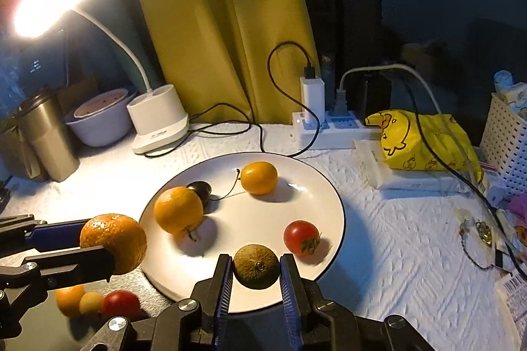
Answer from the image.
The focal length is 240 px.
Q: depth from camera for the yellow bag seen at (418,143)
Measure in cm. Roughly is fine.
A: 19 centimeters
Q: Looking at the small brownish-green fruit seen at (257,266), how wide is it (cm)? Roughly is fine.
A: 2 centimeters
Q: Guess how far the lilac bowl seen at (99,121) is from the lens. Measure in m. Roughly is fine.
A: 0.32 meters
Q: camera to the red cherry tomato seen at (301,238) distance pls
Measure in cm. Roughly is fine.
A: 16 centimeters
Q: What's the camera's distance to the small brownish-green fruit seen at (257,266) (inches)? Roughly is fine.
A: 4 inches
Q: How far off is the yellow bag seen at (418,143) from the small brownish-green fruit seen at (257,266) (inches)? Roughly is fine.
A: 8 inches
